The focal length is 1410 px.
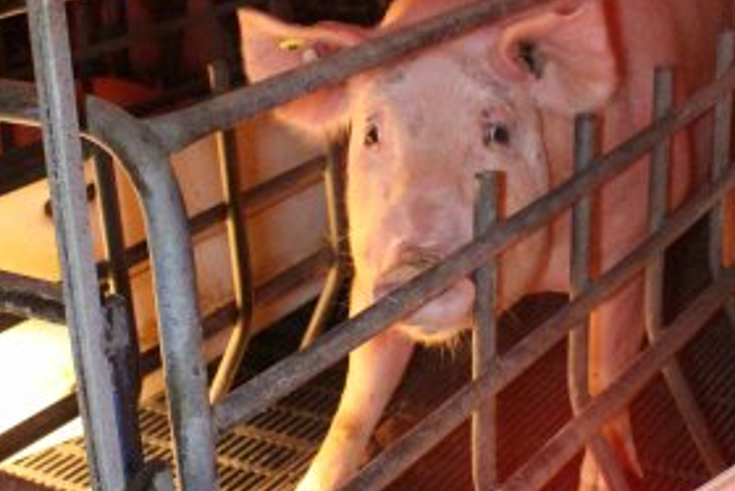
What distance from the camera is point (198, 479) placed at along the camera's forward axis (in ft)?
5.69

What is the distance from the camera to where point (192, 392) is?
5.61ft

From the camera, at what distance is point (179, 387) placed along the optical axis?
1.70m

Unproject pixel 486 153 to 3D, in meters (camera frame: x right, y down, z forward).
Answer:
(0.25, -0.20, 3.00)

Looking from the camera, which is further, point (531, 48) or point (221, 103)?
point (531, 48)

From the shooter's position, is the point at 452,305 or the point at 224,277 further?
the point at 224,277

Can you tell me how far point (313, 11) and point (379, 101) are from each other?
112 inches

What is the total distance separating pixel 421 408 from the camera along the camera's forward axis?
4032 mm

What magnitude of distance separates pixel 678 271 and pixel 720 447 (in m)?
1.22

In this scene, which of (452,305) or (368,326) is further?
(452,305)

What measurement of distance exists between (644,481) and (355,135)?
1.25 meters

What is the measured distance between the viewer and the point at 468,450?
150 inches

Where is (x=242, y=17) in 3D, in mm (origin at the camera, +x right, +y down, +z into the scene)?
(-225, -415, 2574)

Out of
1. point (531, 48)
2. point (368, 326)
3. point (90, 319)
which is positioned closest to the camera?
point (90, 319)

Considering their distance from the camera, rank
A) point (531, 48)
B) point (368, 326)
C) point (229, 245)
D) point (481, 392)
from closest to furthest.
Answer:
point (368, 326) → point (481, 392) → point (531, 48) → point (229, 245)

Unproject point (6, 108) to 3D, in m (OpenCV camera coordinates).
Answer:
(-0.41, -0.16, 1.65)

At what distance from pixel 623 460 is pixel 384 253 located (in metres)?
1.11

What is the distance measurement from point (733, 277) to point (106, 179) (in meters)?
1.57

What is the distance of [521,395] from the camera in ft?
13.5

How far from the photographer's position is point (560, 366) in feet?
14.1

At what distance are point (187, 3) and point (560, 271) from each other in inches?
119

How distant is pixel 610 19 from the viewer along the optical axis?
3.39 metres

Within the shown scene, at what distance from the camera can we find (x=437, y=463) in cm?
375
